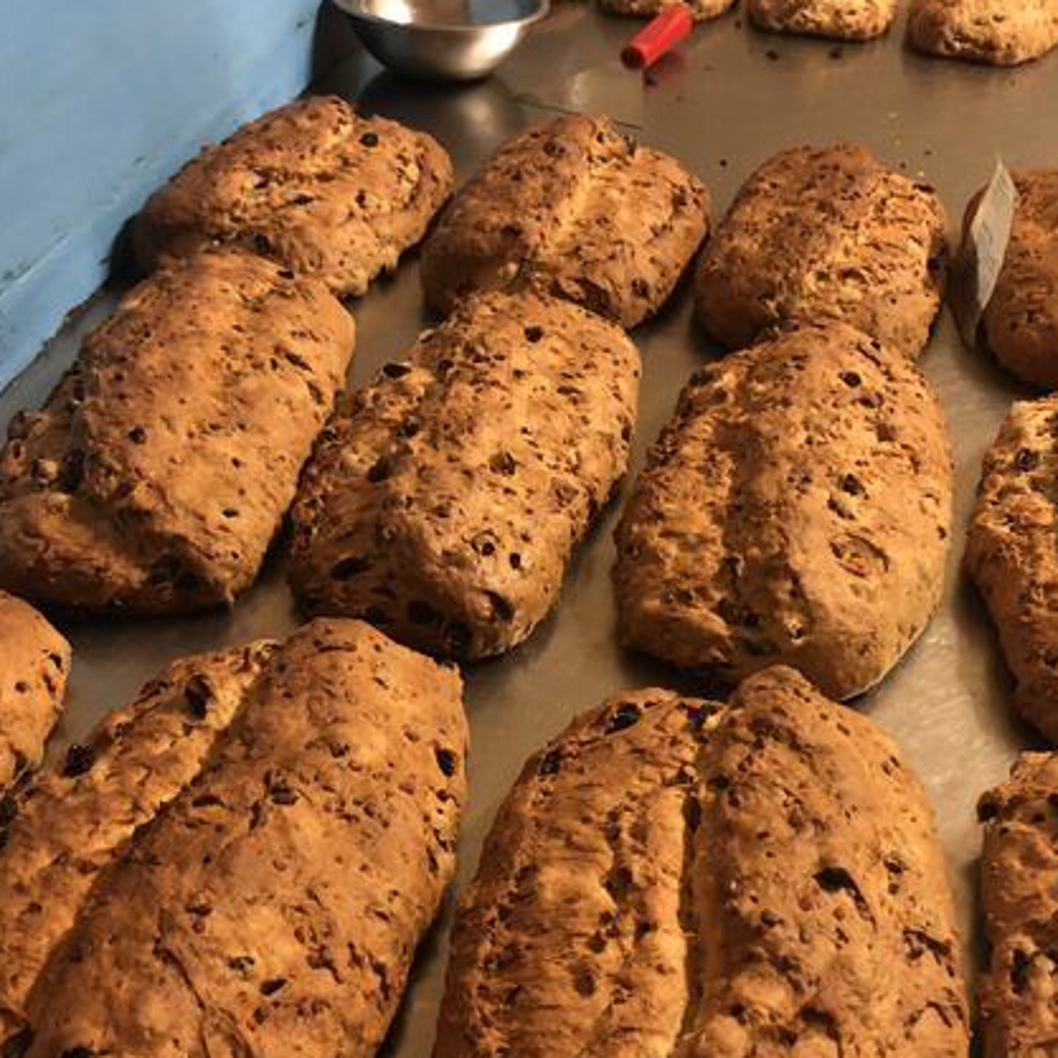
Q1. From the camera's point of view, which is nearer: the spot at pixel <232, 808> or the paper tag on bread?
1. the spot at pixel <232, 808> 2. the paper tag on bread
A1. 1

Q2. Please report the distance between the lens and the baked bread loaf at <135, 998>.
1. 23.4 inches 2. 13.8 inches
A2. 1

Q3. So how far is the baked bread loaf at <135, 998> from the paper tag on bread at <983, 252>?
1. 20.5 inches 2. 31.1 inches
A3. 1

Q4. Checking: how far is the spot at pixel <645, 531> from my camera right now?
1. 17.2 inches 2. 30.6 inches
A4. 2

